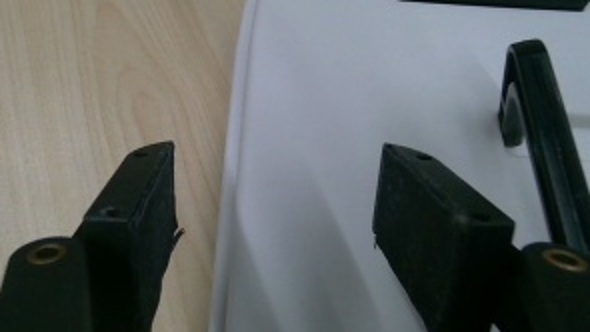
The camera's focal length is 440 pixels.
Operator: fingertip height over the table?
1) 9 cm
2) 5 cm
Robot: 2
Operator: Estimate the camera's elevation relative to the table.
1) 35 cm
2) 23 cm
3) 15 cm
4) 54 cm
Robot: 3
